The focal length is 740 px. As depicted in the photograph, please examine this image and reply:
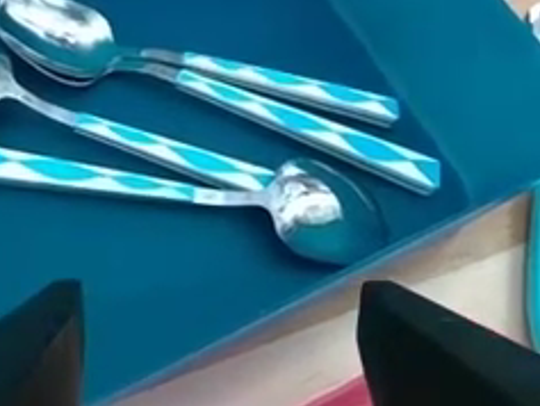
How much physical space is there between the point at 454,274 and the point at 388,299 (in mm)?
232

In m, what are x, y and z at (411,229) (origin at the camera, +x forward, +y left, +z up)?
(0.322, -0.057, -0.011)

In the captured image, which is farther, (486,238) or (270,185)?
(486,238)

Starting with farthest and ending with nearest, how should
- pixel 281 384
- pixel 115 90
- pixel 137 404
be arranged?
pixel 115 90 > pixel 281 384 > pixel 137 404

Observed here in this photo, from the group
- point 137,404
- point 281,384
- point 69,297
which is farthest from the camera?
point 281,384

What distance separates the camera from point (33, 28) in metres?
0.28

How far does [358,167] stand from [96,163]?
0.11 metres

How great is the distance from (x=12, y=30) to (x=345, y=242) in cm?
15.6

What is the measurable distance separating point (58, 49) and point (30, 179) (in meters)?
0.06

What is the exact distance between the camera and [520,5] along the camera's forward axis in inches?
16.59

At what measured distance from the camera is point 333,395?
276 millimetres

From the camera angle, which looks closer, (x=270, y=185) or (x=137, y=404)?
(x=137, y=404)

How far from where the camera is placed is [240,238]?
295 mm

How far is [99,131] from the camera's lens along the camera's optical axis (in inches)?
11.08

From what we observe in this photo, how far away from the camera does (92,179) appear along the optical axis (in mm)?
272

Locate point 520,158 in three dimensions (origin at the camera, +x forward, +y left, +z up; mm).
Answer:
(321, -100, 18)

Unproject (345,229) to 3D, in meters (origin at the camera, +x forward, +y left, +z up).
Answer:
(0.304, -0.028, -0.010)

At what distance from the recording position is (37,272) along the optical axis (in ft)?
0.86

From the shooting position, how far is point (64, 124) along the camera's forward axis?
0.28 m

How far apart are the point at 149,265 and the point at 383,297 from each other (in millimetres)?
187

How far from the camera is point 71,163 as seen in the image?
272mm

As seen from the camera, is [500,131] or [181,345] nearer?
[181,345]

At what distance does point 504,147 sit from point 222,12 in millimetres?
138
